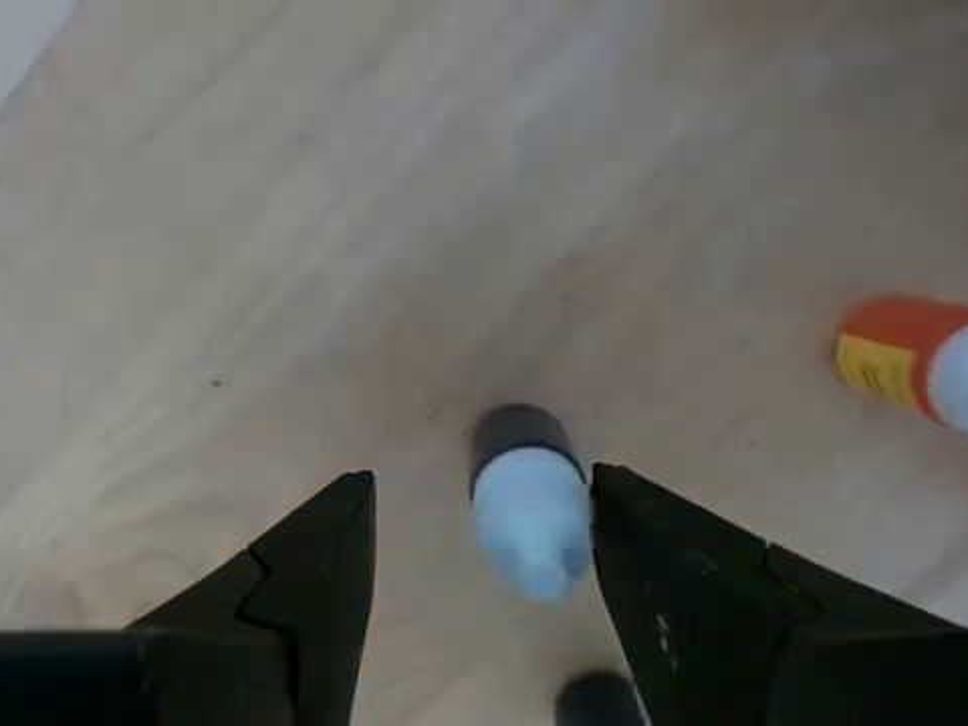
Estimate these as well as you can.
Picture the camera frozen in place: which way must the orange bottle at pixel (948, 374) move to reach the horizontal centre of the image? Format: JSON
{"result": "left"}

From the camera's view, compared with the tiny food coloring bottle at pixel (529, 503), is the orange bottle at pixel (948, 374) right or left? Format: JSON
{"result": "right"}

To avoid the orange bottle at pixel (948, 374), does the gripper need to move down or up in the image? Format: JSON
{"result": "down"}

Tell me whether the orange bottle at pixel (948, 374) needs to go down or up in the image to reach the tiny food coloring bottle at pixel (529, 503). Format: JSON
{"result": "down"}

